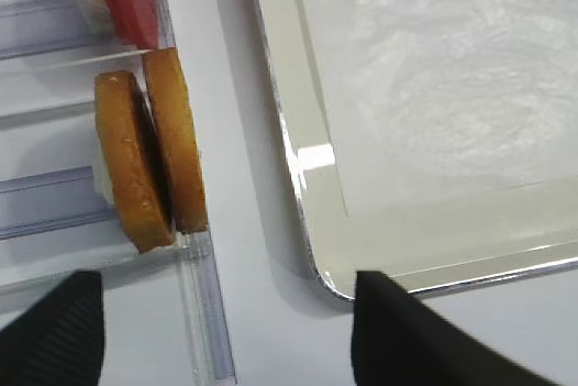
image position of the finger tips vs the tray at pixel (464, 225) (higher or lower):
lower
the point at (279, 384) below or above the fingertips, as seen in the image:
below
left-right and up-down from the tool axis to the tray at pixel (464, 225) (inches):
right: 6 and down: 3
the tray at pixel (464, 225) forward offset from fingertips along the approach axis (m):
0.20
